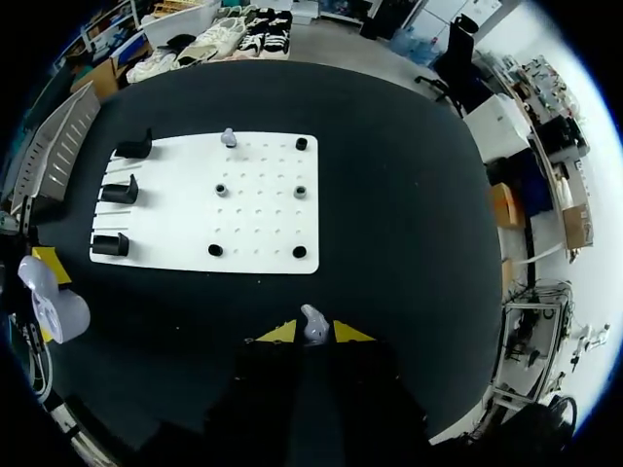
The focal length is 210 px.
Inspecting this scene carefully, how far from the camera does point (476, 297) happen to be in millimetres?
256

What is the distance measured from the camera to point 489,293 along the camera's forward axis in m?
0.266

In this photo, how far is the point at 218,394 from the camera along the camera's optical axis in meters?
0.166

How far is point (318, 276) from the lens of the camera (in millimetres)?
208

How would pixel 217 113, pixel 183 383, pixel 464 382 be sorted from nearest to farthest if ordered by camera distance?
pixel 183 383
pixel 217 113
pixel 464 382

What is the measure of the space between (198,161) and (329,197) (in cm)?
15.5

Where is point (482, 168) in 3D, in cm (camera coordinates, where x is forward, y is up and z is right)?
(31.3, 16.3, 36.0)

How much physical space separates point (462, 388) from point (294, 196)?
431 mm

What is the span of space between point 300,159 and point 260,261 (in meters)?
0.118

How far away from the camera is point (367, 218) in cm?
22.9

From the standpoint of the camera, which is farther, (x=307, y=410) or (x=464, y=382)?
(x=464, y=382)

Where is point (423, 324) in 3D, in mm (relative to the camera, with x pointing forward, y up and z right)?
(227, -105, 141)

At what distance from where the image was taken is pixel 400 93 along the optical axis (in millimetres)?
288

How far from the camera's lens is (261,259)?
0.191 meters

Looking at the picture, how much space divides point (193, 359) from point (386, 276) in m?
0.238

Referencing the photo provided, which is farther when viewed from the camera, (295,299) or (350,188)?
(350,188)

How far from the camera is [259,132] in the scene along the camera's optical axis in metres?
0.207

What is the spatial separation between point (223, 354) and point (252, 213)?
150mm

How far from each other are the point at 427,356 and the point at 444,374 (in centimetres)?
6.6

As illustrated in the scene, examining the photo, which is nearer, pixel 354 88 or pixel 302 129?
pixel 302 129

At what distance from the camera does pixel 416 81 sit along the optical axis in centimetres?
147.3

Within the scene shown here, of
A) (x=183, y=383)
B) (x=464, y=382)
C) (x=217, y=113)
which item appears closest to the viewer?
(x=183, y=383)

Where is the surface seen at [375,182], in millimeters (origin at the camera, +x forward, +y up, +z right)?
(239, 77, 73)
